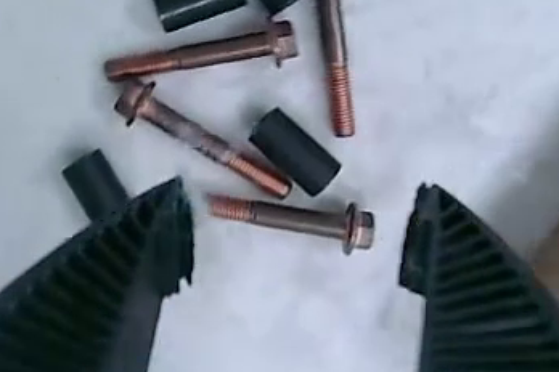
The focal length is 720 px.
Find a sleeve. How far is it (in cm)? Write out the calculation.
Position in the image: (296, 149)
Endpoints: (259, 119), (329, 185)
Size in the image = sqrt((329 - 259)^2 + (185 - 119)^2) = 96 px
True size ≈ 3.5 cm
Distance from the camera = focal length * true size / size in the image = 720 * 3.5 / 96 = 26.2 cm
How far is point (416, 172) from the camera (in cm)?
28.2
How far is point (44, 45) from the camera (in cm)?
28.2
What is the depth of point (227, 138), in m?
0.281
